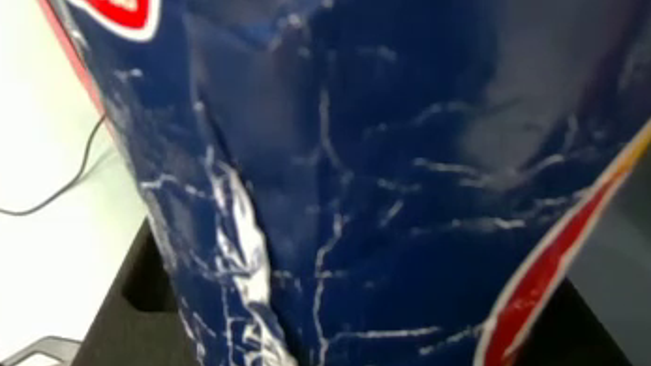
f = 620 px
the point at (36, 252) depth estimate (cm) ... 122.2
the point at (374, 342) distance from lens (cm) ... 6.6
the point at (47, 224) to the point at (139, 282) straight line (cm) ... 129.5
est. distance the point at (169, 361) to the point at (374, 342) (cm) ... 3.0
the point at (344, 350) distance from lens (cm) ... 6.6
